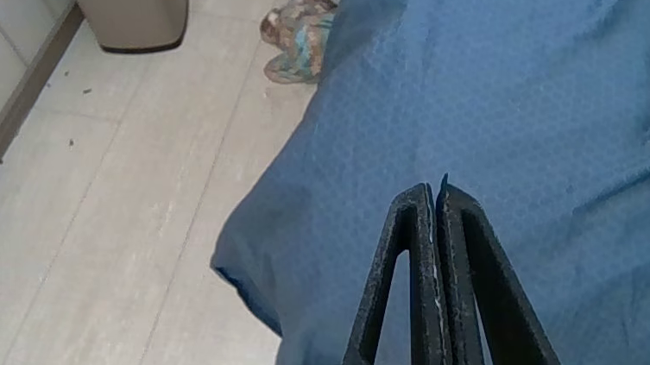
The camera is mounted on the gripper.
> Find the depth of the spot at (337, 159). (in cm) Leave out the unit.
34.6
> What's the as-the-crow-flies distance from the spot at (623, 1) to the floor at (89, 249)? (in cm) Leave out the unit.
68.3
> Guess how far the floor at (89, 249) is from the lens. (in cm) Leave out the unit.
77.3
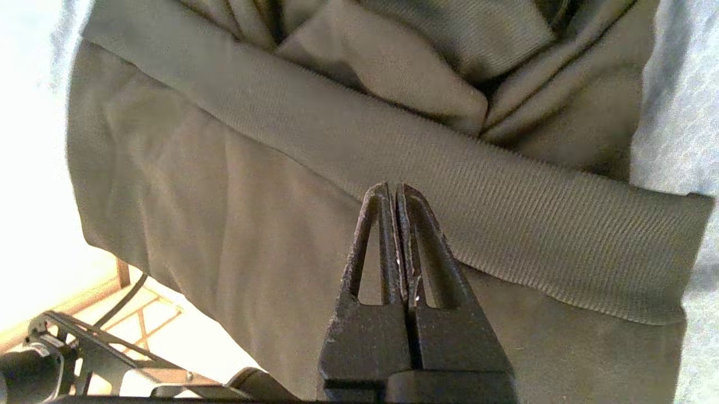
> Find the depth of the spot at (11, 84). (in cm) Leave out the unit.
37.0
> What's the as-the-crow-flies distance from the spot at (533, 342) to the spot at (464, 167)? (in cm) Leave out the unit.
9.1
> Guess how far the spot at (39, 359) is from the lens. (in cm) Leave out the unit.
53.1
